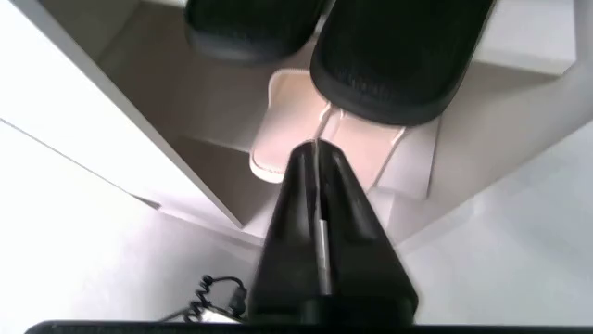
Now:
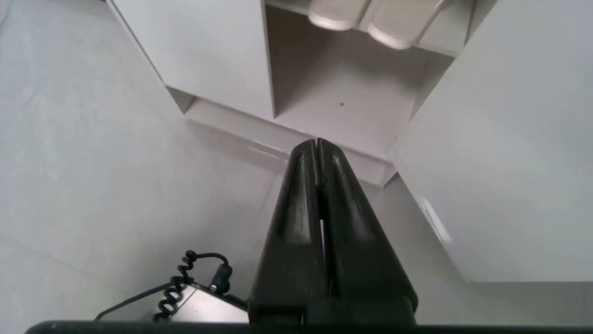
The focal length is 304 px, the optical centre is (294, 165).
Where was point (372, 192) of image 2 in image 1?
hidden
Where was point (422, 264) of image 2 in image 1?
out of view
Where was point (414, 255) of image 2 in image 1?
out of view
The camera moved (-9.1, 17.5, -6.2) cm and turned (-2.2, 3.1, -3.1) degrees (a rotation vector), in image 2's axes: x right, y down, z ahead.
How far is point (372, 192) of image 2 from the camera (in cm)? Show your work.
In image 1: hidden, so can't triangulate
Depth by eye ~ 74.4 cm
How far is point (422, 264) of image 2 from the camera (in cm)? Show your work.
In image 1: out of view, so can't triangulate
Depth by eye ~ 68.0 cm
